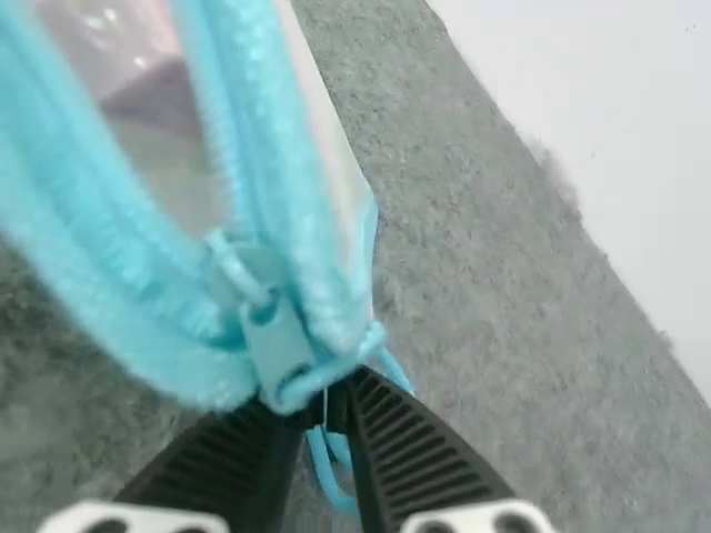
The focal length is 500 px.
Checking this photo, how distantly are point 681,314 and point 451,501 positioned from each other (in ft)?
1.262

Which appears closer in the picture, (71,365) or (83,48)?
(71,365)

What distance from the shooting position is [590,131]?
1.260 feet

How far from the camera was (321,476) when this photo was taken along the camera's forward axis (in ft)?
0.577

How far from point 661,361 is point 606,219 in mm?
116

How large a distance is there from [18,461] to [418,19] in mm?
374

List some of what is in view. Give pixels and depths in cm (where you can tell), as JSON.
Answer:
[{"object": "zipper slider", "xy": [278, 355], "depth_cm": 9.4}, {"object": "pouch", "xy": [134, 100], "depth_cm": 19.1}, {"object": "thin turquoise cord", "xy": [329, 472]}]

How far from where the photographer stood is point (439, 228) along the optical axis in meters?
0.289

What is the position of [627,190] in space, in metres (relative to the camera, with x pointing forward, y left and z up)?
(0.380, -0.197, 0.058)

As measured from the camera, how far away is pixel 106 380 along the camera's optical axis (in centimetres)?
15.7

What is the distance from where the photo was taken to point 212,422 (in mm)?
93

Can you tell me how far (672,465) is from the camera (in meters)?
0.331

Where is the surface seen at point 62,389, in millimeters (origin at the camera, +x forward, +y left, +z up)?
(149, 90, -36)

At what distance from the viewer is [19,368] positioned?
145 mm

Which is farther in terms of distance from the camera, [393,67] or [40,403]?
[393,67]

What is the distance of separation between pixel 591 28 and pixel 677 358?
262mm

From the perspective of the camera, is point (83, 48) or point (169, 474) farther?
point (83, 48)

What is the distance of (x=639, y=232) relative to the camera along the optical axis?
0.384 metres
